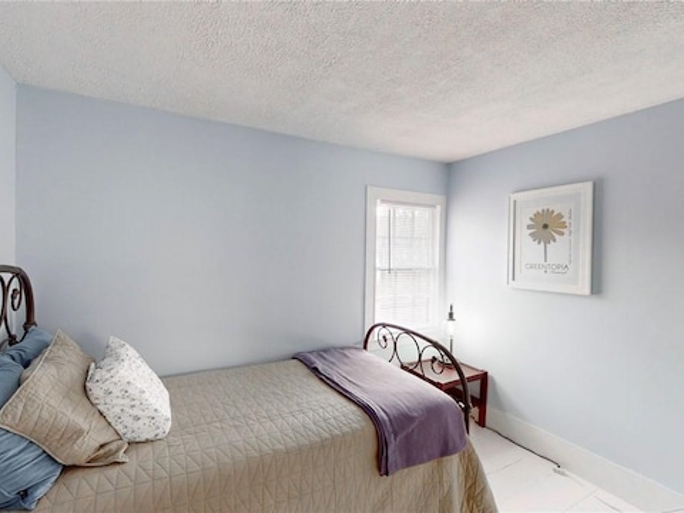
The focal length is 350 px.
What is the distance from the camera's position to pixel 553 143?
260 cm

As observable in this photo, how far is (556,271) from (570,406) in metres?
0.95

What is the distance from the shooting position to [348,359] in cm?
253

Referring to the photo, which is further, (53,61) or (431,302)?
(431,302)

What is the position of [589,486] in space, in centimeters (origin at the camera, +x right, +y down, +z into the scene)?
(161, 150, 232)

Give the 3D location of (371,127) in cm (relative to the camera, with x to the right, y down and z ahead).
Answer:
(20, -92, 248)

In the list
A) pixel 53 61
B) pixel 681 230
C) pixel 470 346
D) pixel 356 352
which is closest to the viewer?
pixel 53 61

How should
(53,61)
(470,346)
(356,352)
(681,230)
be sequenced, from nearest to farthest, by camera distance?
(53,61) → (681,230) → (356,352) → (470,346)

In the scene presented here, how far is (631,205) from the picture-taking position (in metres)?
2.20

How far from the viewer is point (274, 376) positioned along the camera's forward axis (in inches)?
88.0

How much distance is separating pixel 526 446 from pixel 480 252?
1.56 meters

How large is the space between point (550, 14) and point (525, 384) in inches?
97.3

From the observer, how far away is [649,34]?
56.7 inches

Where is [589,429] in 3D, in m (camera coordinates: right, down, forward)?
(1.66, 1.17, 2.40)

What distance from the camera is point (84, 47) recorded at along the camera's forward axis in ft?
4.96

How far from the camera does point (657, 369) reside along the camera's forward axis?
2.10m

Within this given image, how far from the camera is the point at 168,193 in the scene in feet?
7.24

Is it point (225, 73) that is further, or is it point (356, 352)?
point (356, 352)

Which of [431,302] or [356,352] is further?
[431,302]

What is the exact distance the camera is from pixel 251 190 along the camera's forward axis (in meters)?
2.48

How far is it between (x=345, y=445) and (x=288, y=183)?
1.80 metres

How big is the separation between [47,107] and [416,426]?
2625 mm

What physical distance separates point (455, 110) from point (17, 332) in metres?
2.80
